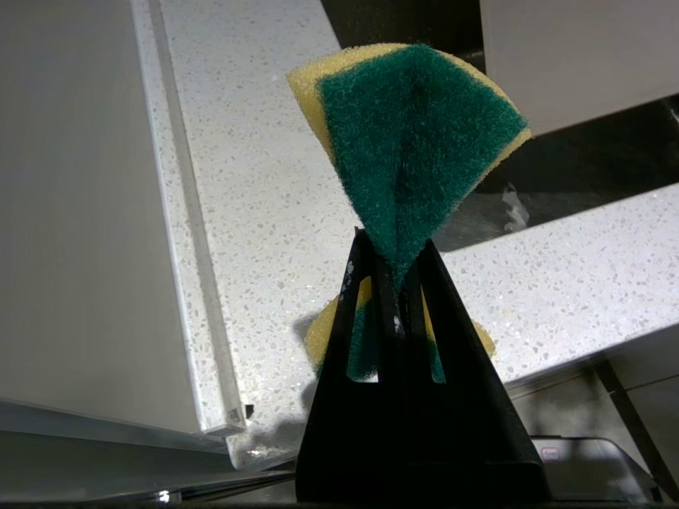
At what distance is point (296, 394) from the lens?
29.1 cm

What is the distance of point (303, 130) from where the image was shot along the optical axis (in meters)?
0.384

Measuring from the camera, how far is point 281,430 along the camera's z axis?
0.282 m

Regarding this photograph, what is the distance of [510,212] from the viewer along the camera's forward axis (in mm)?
353

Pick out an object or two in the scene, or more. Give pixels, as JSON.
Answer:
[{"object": "soft sponge", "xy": [411, 134]}]
